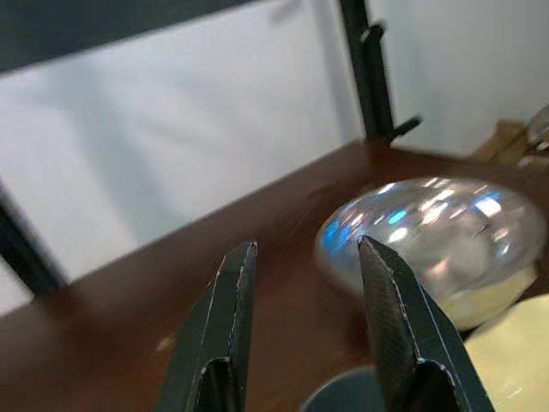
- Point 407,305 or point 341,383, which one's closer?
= point 407,305
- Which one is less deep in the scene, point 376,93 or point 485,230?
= point 485,230
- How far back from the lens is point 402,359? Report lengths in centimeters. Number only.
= 7.1
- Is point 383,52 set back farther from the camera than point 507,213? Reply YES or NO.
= YES
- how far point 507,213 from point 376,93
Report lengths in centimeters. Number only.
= 67.0
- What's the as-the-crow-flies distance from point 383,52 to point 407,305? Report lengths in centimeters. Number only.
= 89.2
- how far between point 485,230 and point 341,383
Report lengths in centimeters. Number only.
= 17.6
